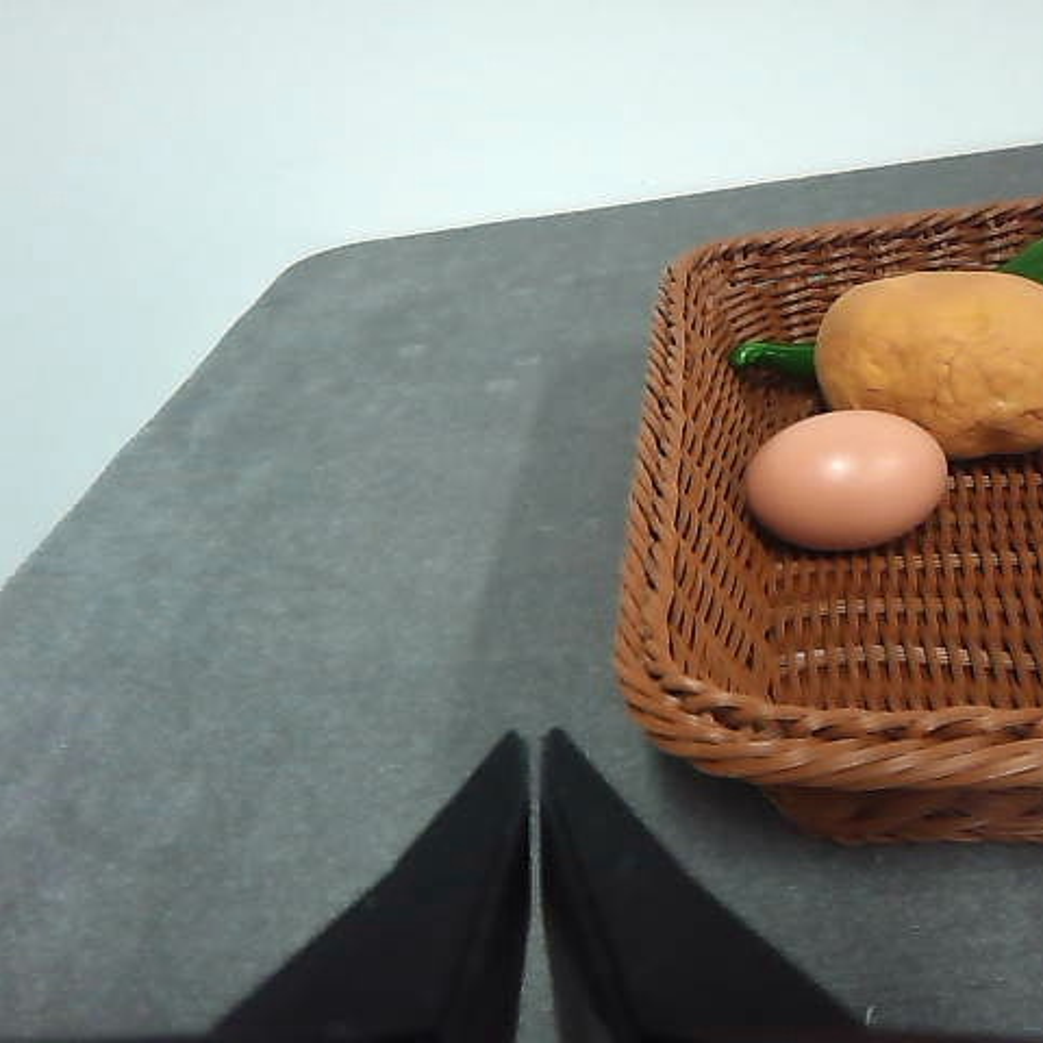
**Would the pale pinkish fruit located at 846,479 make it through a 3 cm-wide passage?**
No.

